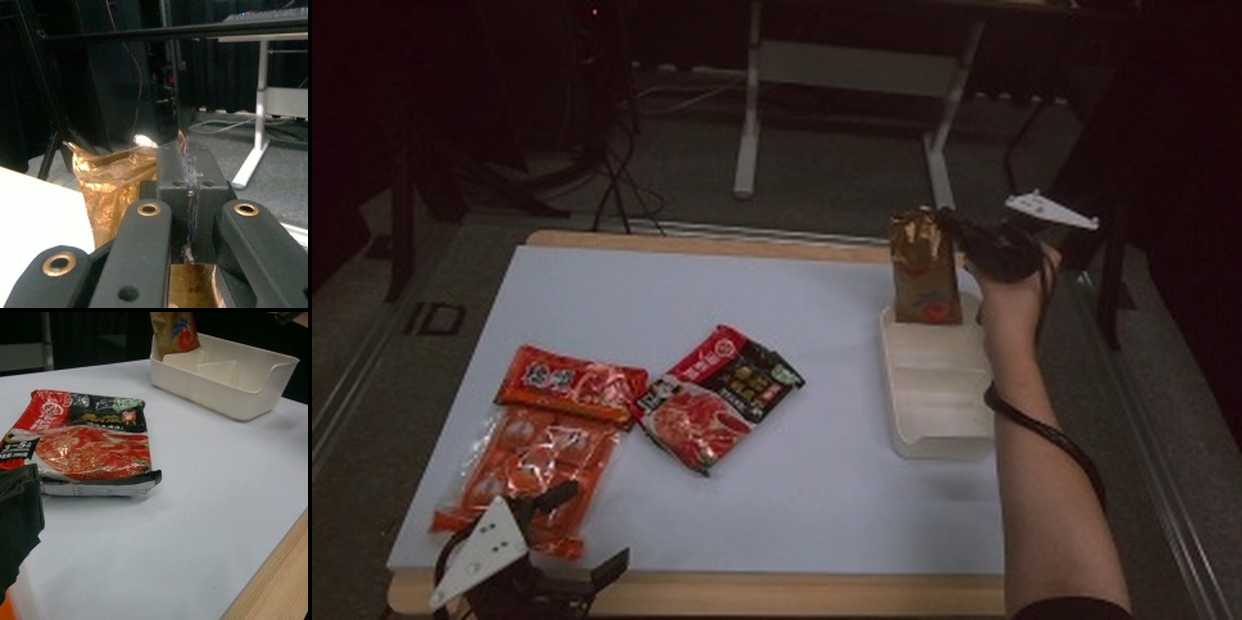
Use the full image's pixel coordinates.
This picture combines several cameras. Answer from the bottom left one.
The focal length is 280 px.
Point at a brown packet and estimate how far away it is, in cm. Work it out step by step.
Position in the image: (175, 327)
Edges: (156, 336), (195, 329)
Size in pixels = √((195 - 156)² + (336 - 329)²) = 40 px
Physical size ≈ 7.6 cm
Distance from the camera = focal length × physical size / size in pixels = 280 × 7.6 / 40 = 53.2 cm
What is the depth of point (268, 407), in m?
0.47
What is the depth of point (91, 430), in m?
0.28
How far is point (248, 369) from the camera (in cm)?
52.1
